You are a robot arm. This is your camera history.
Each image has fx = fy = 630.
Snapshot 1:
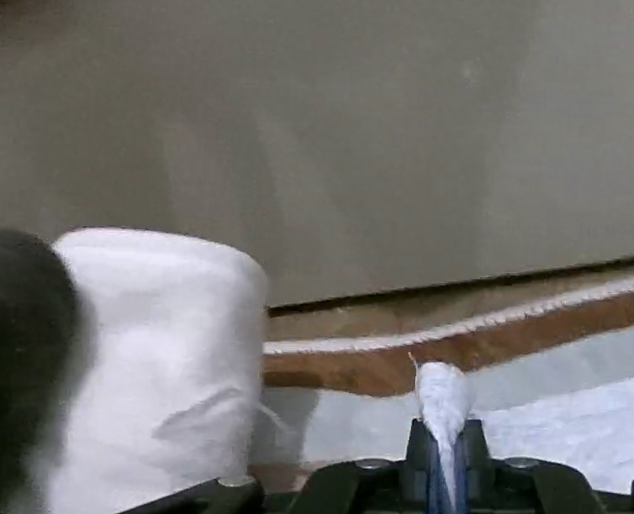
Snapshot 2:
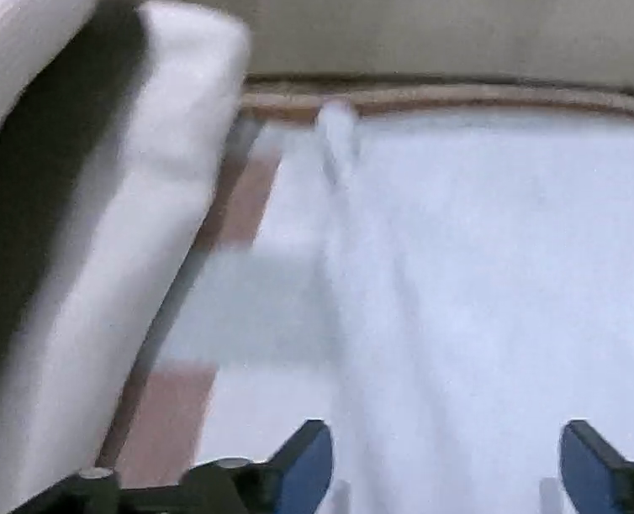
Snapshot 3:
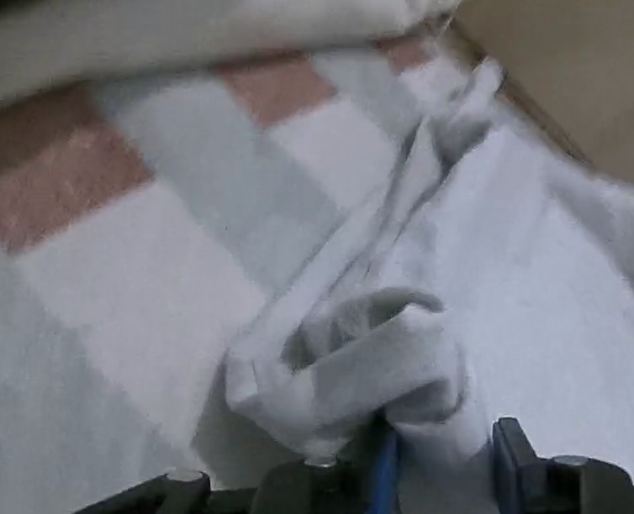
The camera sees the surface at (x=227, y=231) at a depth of 222 millimeters.
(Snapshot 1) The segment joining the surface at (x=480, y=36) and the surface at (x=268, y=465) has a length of 129 millimeters.
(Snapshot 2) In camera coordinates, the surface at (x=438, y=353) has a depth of 206 millimeters.
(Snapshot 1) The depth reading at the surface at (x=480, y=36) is 161 millimeters.
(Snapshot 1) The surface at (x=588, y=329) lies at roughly 158 millimeters from the camera.
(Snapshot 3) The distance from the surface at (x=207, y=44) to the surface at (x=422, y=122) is 136 millimeters.
